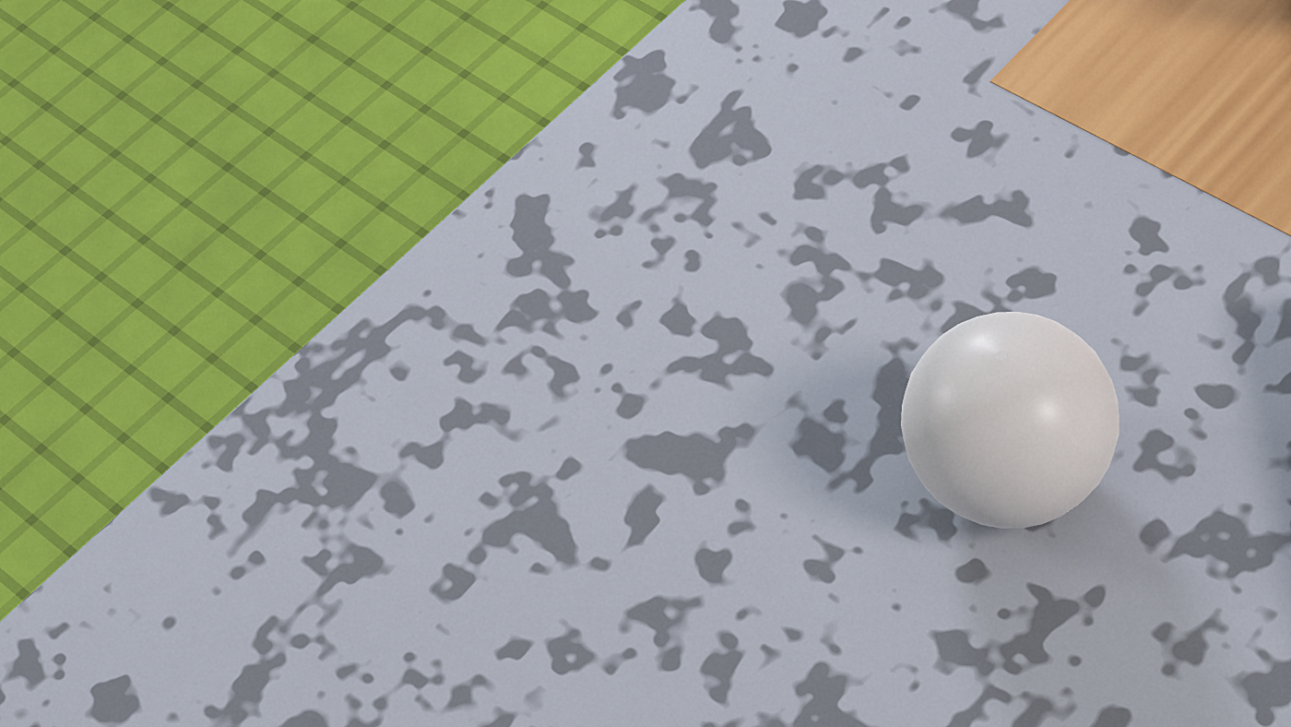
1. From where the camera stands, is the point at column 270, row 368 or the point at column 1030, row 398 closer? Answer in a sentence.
Of the point at column 1030, row 398 and the point at column 270, row 368, the one nearer the lens is the point at column 1030, row 398.
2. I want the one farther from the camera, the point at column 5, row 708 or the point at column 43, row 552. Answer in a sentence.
Of the pair the point at column 5, row 708 and the point at column 43, row 552, the one farther out is the point at column 43, row 552.
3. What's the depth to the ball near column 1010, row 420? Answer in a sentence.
The camera depth at the ball near column 1010, row 420 is 50.1 cm.
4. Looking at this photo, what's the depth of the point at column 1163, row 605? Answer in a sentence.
The distance between the lens and the point at column 1163, row 605 is 51.4 cm.
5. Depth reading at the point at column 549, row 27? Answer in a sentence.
Relative to the camera, the point at column 549, row 27 sits at a depth of 192.9 cm.
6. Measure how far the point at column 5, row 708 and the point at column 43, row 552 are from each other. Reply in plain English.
Straight-line distance, the point at column 5, row 708 to the point at column 43, row 552: 121.5 cm.
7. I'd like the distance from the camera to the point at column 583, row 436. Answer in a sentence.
Along the camera's viewing axis, the point at column 583, row 436 is 56.1 cm out.
